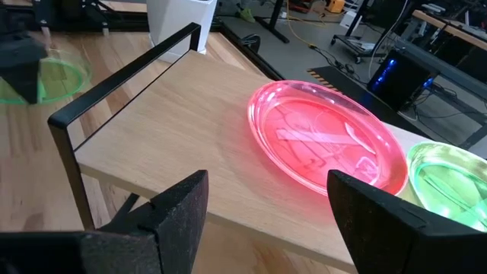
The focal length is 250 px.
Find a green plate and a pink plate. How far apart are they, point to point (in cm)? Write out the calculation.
Green plate: at (447, 170), depth ≈ 25.0 cm
Pink plate: at (318, 134), depth ≈ 24.1 cm
Offset across the image ≈ 13.9 cm
Depth offset = 25.0 - 24.1 = 0.9 cm
Distance = √(offset across the image² + depth offset²) = √(13.9² + 0.9²) = 13.9 cm
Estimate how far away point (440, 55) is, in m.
2.895
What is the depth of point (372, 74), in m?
3.248
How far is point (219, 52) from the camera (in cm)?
64.1
